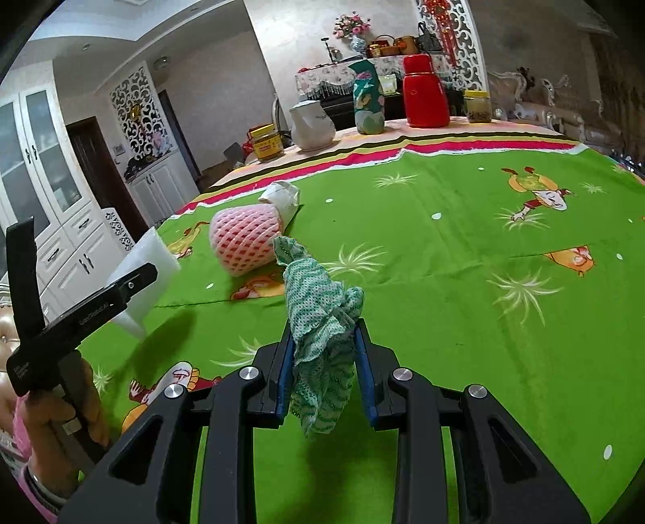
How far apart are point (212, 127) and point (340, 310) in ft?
14.070

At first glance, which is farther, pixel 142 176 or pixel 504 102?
pixel 142 176

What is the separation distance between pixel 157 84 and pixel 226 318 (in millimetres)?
4772

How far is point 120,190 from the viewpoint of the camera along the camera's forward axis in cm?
234.7

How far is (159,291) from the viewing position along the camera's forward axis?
207 millimetres

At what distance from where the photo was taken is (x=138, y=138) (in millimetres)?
2368

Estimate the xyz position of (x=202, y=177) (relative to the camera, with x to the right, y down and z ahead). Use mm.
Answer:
(-1993, -1457, 3545)

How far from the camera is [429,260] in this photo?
0.209 m

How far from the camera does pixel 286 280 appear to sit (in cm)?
11.8

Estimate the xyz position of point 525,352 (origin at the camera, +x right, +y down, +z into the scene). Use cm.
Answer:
(13.1, 5.6, 11.6)

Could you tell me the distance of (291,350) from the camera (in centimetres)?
9.4

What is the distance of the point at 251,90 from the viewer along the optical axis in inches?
115.74

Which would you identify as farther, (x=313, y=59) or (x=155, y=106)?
(x=155, y=106)

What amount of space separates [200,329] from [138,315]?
0.223 ft

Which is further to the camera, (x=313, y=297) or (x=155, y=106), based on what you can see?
(x=155, y=106)

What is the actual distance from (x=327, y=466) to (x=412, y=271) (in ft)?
0.539

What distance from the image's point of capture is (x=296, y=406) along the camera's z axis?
0.098 m

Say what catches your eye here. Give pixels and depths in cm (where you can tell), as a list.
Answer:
- green cloth [322, 322]: 10.1 cm
- pink foam net [246, 238]
